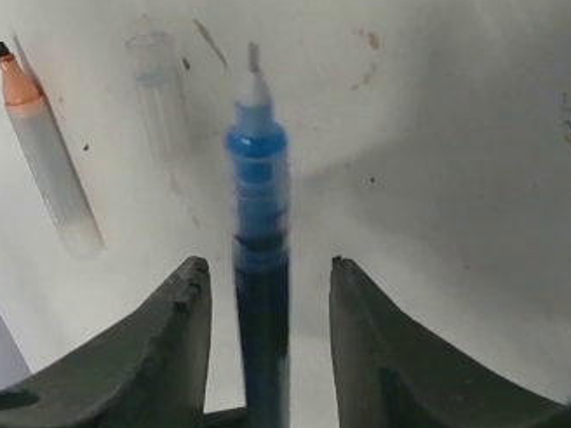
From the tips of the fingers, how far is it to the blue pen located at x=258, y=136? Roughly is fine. 6 cm
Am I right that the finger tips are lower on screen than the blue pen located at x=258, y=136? yes
